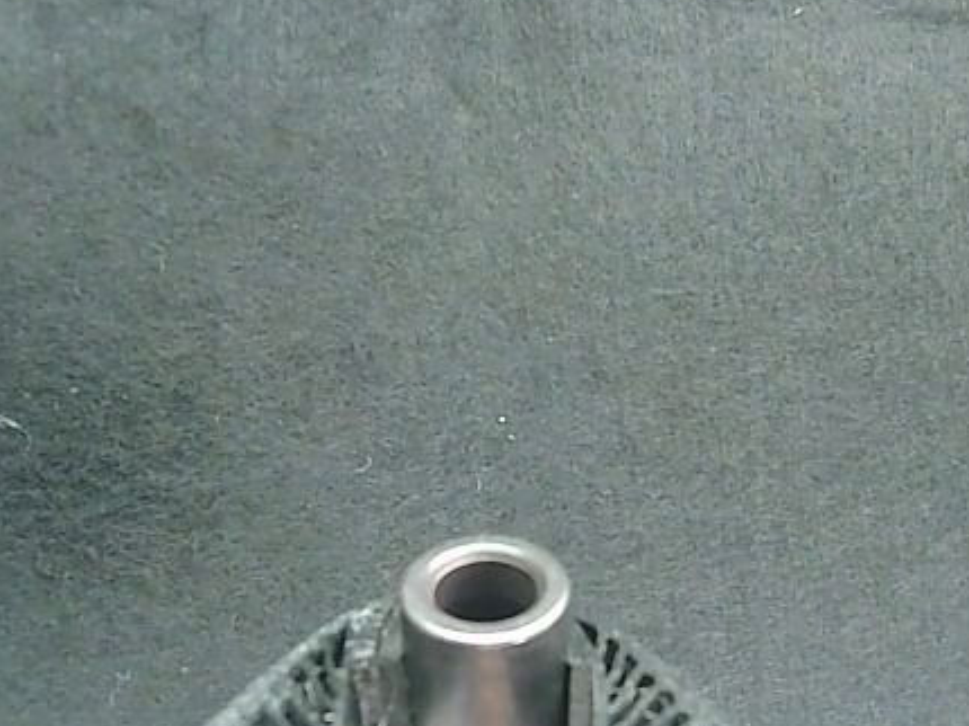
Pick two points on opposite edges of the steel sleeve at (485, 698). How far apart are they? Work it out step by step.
True size ≈ 2.0 cm
Endpoints: (399, 698), (569, 698)
Size in pixels = 569 − 399 = 170 px
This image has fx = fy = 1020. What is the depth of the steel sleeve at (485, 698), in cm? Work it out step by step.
Depth = focal length × true size ÷ size in pixels = 1020 × 2.0 ÷ 170 = 12.0 cm
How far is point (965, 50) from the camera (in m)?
0.267
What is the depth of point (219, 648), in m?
0.197
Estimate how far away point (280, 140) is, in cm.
21.0
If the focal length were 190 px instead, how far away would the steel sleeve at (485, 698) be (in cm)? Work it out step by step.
Depth = focal length × true size ÷ size in pixels = 190 × 2.0 ÷ 170 = 2.2 cm
